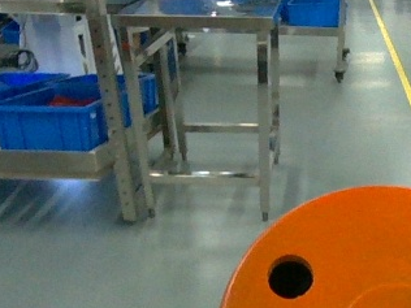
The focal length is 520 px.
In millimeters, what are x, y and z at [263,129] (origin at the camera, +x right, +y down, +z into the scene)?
(210, -87, 1909)

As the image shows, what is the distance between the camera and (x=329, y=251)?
0.213 feet

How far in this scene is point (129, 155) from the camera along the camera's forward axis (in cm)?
204.9

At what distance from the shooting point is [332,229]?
2.60 inches

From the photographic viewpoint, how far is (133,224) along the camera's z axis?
211.9 cm

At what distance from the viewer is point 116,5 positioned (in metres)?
2.006

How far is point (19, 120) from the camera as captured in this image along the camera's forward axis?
189.1 cm

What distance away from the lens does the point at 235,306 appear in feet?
0.214

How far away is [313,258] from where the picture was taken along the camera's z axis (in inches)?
2.56

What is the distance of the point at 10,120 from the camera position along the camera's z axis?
6.220 feet
